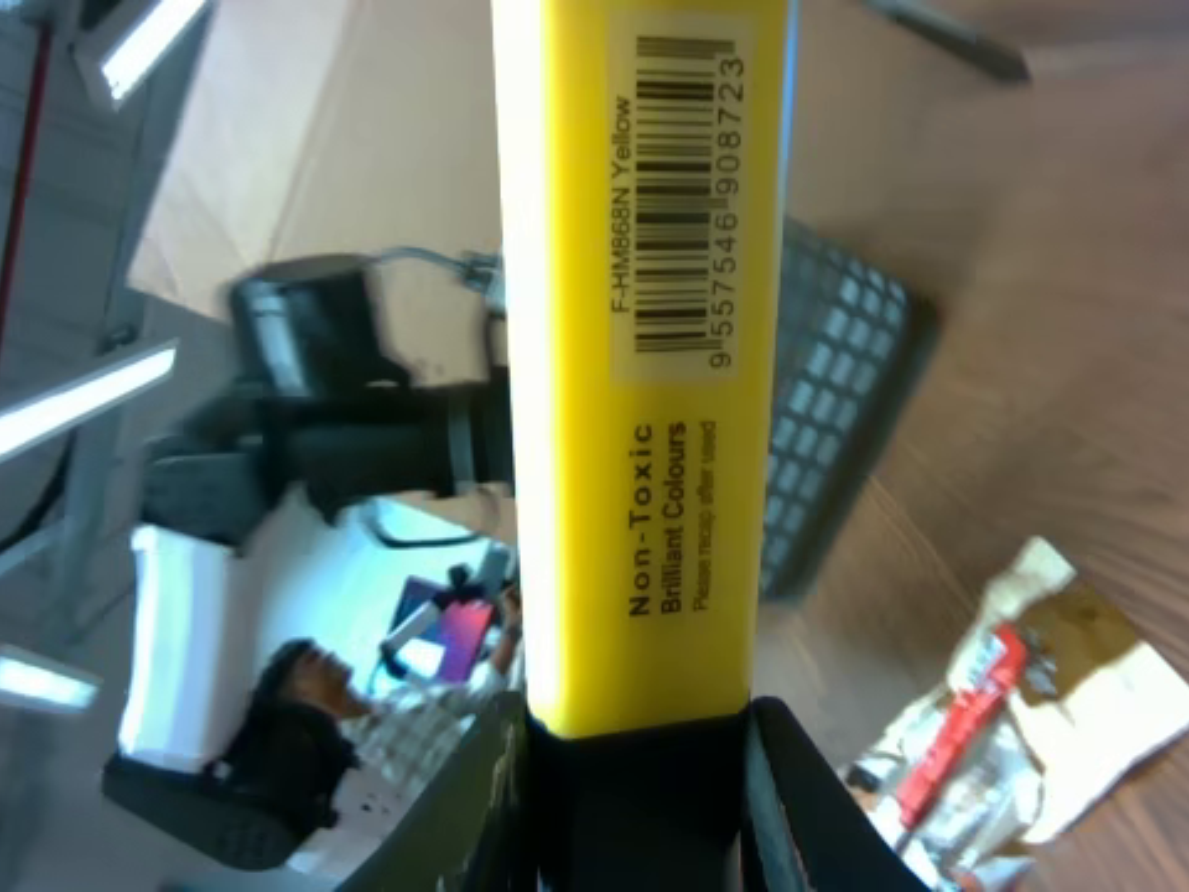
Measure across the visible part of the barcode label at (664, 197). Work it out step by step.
Real size ≈ 1.1 cm
Edges: (609, 196), (738, 199)
Size in the image = √((738 − 609)² + (199 − 196)²) = 129 px
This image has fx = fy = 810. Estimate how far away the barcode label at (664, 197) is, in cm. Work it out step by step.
Distance from the camera = focal length × real size ÷ size in the image = 810 × 1.1 ÷ 129 = 6.9 cm
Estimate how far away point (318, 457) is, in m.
0.392
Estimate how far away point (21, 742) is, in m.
3.545
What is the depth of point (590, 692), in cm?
8.1
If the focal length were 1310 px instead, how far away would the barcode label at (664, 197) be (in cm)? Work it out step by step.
Distance from the camera = focal length × real size ÷ size in the image = 1310 × 1.1 ÷ 129 = 11.2 cm
